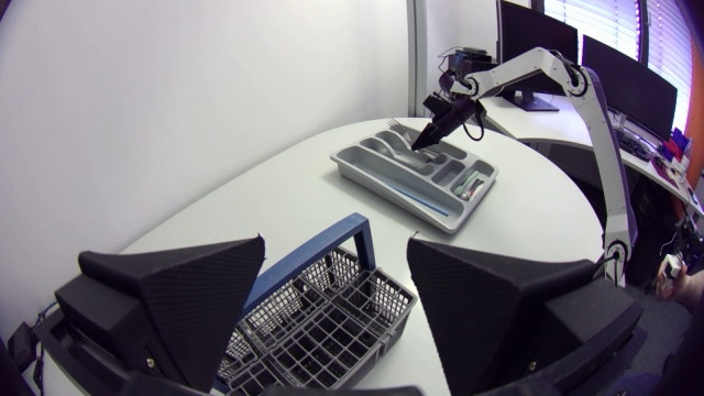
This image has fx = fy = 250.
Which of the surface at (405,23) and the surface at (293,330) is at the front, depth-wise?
surface at (293,330)
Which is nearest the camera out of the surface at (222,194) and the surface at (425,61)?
surface at (222,194)
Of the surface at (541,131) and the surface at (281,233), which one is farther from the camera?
surface at (541,131)
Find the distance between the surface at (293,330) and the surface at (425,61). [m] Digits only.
0.937
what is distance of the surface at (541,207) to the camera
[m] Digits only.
0.467
